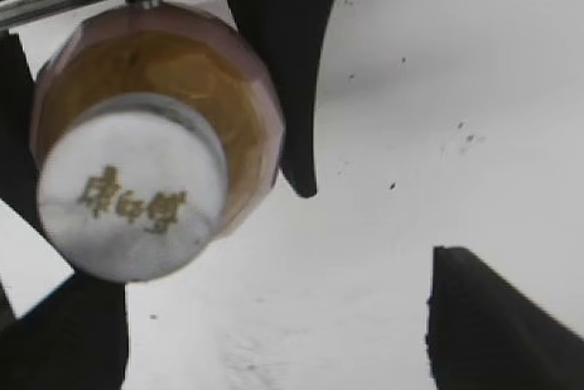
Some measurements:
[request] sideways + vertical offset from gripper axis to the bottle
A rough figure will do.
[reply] left by 2 cm and up by 4 cm
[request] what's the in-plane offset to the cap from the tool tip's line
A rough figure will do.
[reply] left by 2 cm and up by 3 cm
